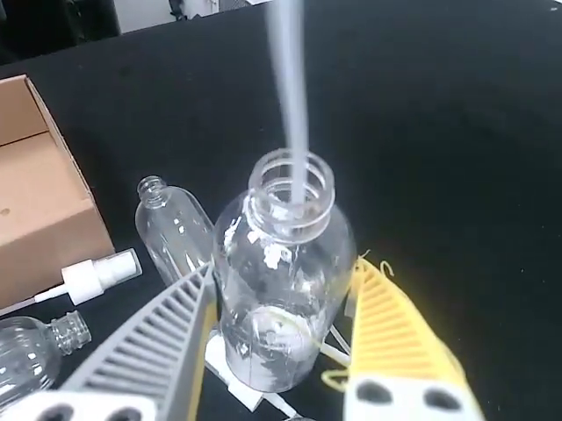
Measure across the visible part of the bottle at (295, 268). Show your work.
Real size ≈ 3.9 cm
Opposite edges: (215, 278), (354, 261)
Size in the image = √((354 - 215)² + (278 - 261)²) = 140 px
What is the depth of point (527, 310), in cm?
25.6
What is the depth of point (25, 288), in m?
0.22
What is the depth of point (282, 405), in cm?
21.0
